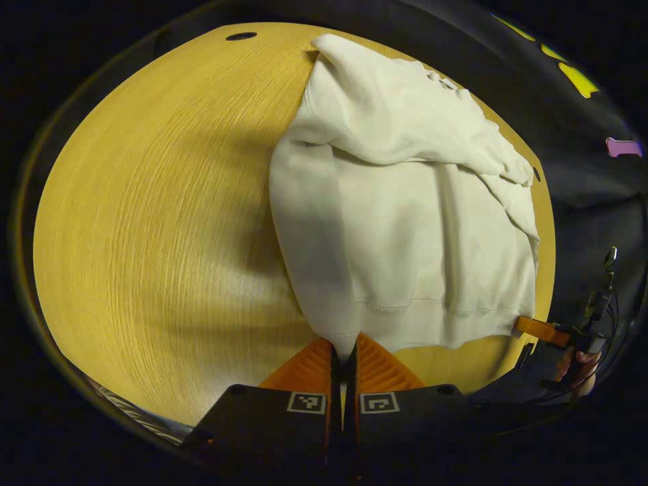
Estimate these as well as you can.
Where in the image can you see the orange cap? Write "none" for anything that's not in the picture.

none

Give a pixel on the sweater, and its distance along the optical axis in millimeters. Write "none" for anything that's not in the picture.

(403, 223), 163 mm

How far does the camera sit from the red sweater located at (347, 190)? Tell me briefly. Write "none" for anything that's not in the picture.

none

